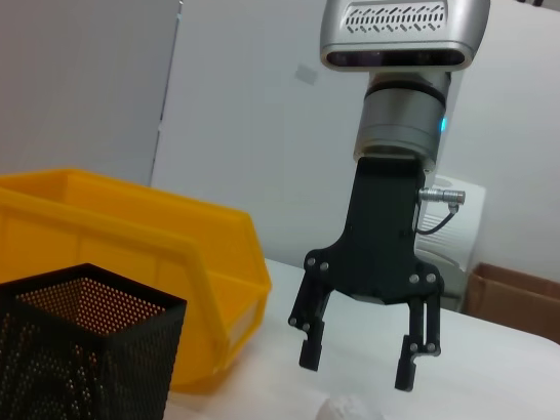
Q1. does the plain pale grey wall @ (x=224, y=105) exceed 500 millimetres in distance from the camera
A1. yes

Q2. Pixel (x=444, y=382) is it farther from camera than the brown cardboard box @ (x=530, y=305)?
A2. no

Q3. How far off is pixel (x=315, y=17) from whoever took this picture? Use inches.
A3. approx. 33.6 inches

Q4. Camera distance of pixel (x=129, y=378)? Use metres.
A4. approx. 0.303 metres

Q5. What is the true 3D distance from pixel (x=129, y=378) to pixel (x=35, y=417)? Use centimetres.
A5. approx. 4.7 centimetres

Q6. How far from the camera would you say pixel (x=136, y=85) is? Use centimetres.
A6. approx. 81.6 centimetres

